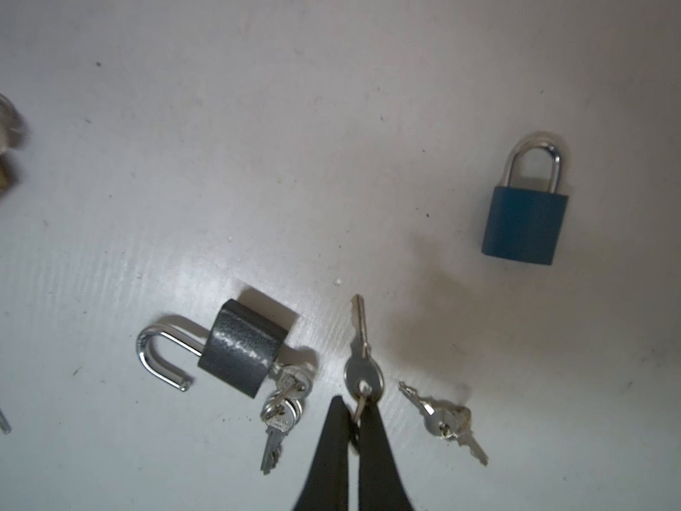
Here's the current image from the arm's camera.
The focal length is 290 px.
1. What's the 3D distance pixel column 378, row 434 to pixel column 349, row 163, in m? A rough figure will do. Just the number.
0.09
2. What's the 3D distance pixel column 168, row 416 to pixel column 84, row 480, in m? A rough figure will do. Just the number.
0.06
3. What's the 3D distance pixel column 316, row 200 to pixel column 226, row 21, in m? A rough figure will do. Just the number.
0.07
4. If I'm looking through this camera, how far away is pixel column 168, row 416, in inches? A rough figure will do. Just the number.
6
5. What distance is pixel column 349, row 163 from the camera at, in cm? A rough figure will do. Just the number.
11
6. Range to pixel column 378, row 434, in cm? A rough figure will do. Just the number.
7
